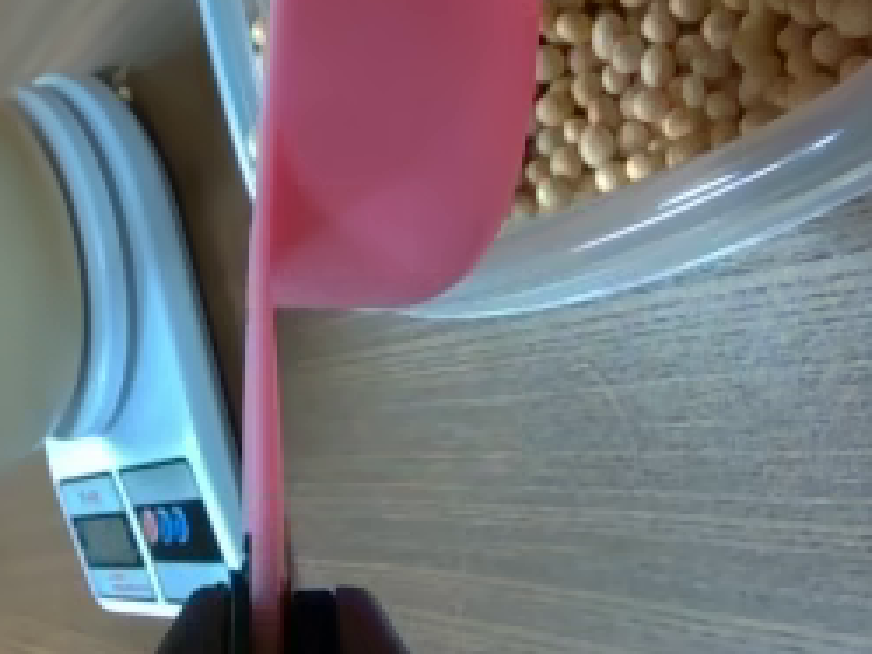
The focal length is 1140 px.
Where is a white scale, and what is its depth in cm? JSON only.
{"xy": [138, 449], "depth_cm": 42.7}
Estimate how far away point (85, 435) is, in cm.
43.5
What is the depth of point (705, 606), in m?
0.240
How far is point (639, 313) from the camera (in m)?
0.245
